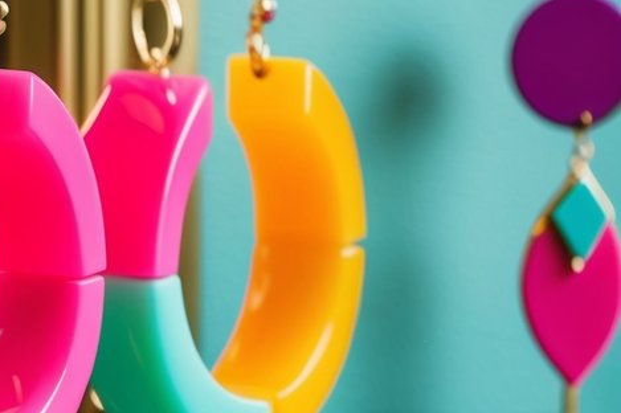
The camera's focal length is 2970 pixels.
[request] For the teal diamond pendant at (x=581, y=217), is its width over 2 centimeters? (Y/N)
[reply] N.
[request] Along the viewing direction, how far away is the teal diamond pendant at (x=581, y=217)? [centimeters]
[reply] 42.9 centimeters.
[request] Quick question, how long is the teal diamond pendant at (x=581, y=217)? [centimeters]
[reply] 1.4 centimeters.
